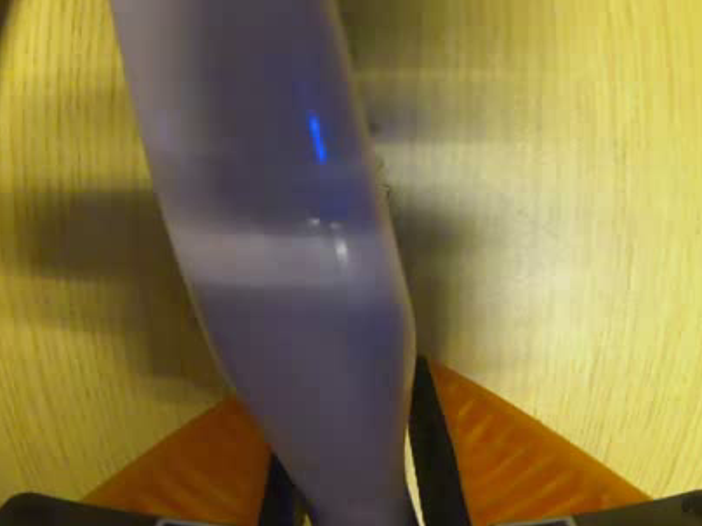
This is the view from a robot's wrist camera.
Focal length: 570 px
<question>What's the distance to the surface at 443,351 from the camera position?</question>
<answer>6.5 inches</answer>
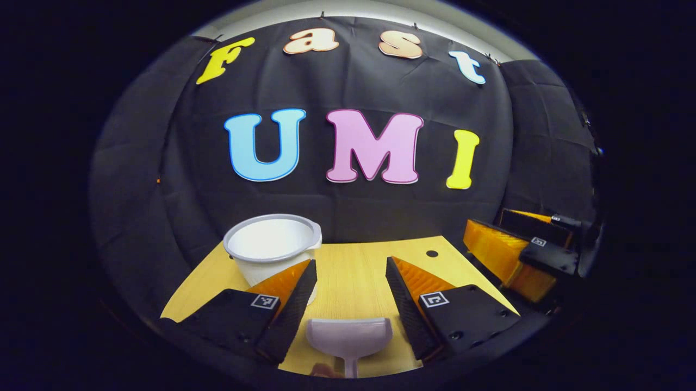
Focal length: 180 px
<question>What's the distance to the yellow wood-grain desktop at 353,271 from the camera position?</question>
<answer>18.0 inches</answer>
